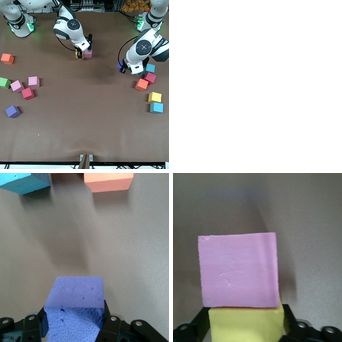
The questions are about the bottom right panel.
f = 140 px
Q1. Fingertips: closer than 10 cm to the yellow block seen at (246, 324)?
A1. Yes.

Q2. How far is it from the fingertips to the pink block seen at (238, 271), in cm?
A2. 7.3

